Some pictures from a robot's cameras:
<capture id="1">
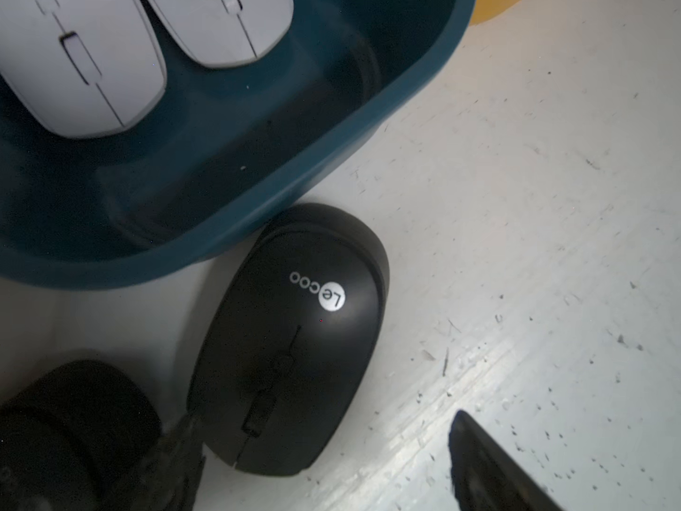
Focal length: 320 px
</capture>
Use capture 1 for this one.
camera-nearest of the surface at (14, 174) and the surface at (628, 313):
The surface at (14, 174).
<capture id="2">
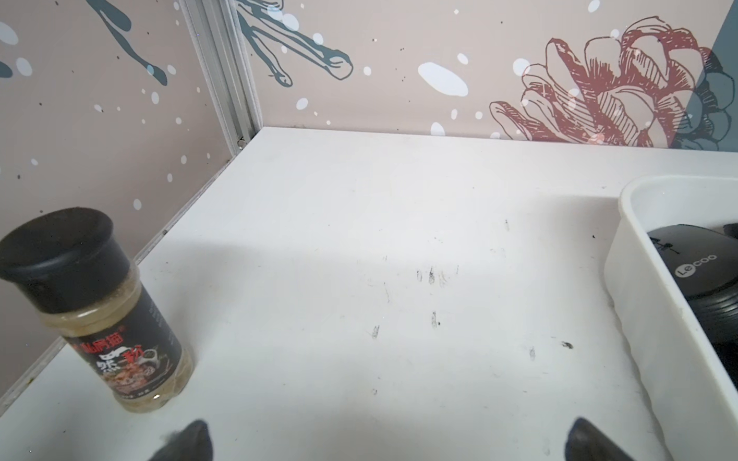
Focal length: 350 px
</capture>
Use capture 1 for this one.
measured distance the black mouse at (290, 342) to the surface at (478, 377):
0.09m.
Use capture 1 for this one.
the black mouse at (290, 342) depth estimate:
0.11m.
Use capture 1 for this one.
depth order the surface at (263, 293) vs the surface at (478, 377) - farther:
The surface at (478, 377).
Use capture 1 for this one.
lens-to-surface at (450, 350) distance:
0.15m.
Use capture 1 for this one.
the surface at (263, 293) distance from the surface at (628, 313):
0.17m.
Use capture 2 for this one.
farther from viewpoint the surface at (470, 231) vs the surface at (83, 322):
The surface at (470, 231).
